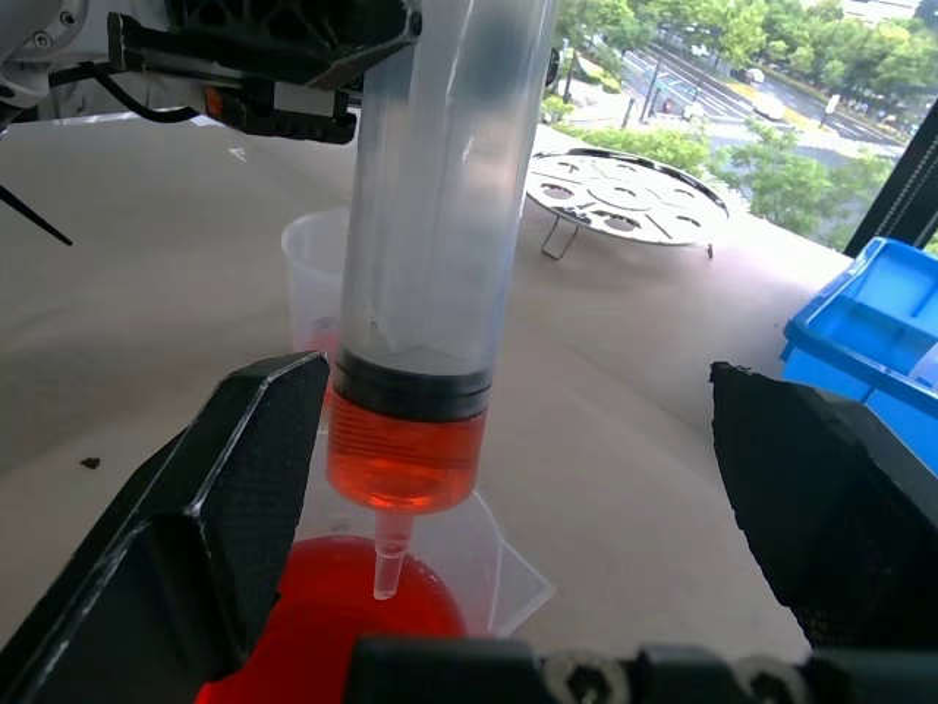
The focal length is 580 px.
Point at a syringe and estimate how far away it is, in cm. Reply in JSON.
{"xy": [450, 103], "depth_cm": 11.0}
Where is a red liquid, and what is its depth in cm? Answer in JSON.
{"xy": [389, 462], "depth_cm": 13.3}
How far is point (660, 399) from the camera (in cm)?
35.2
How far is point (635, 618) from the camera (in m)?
0.24
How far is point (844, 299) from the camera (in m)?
0.46
